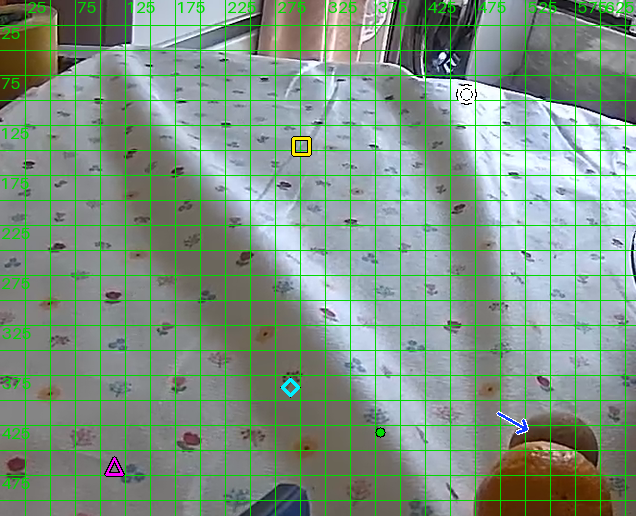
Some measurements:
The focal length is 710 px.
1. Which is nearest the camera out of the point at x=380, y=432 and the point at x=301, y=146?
point at x=380, y=432
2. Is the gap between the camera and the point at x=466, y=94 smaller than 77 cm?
Yes
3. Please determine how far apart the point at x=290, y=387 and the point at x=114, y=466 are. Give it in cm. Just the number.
6.4
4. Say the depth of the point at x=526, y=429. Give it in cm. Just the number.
20.5
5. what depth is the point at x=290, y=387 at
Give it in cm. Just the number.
22.9
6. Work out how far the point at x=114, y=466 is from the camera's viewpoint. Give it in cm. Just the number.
20.1
